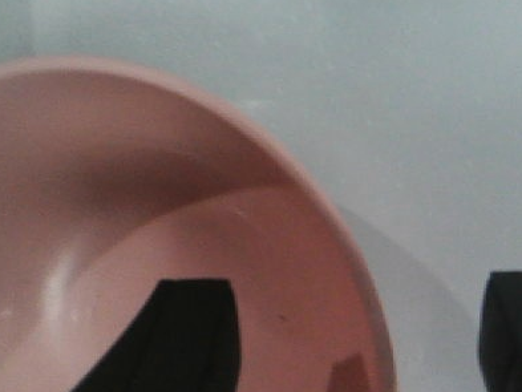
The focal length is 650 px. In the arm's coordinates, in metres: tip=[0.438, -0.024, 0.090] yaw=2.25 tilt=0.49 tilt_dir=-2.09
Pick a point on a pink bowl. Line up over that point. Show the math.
Pink bowl: pixel (85, 181)
Where the gripper would land: (403, 282)
Offset right in the picture ≈ -0.081 m
Offset up in the picture ≈ 0.029 m
Picture right, in the arm's axes = (cos(yaw), sin(yaw)) = (cos(2.25), sin(2.25)) = (-0.628, 0.778)
Picture up, in the arm's axes = (-sin(yaw), cos(yaw)) = (-0.778, -0.628)
Move = offset right × picture right + offset up × picture up = -0.081 × (-0.628, 0.778) + 0.029 × (-0.778, -0.628) = (0.028, -0.081) m
New position = tip + move = (0.438, -0.024) + (0.028, -0.081) = (0.466, -0.105) m
Distance to move = √(0.028² + (-0.081)²) = 0.086 m
Lined up before the move (within 0.02 m)? 0.086 ≥ 0.02, so no
